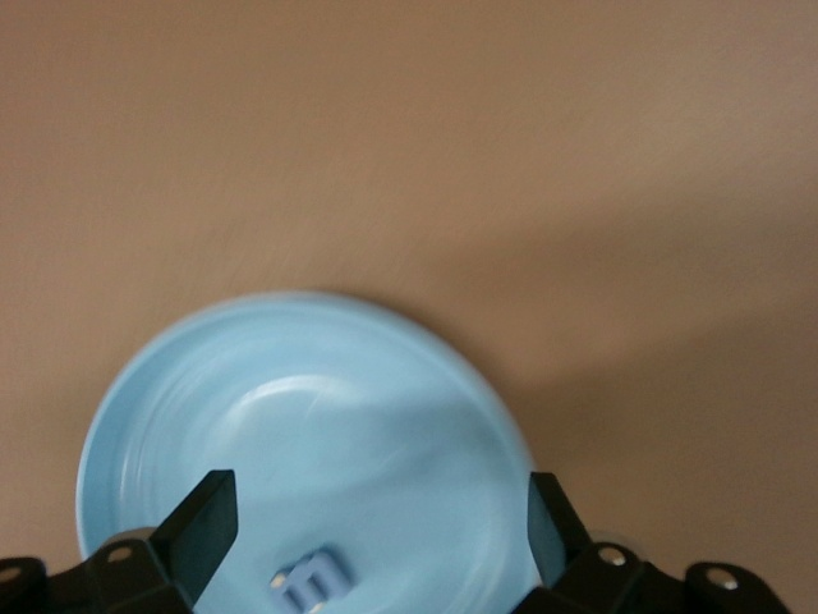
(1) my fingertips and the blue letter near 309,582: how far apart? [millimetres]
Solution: 91mm
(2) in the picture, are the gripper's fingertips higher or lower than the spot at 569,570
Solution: higher
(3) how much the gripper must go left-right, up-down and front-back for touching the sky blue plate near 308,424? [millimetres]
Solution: 37mm to the left, 7mm up, 59mm forward
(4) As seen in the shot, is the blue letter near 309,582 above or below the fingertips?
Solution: below
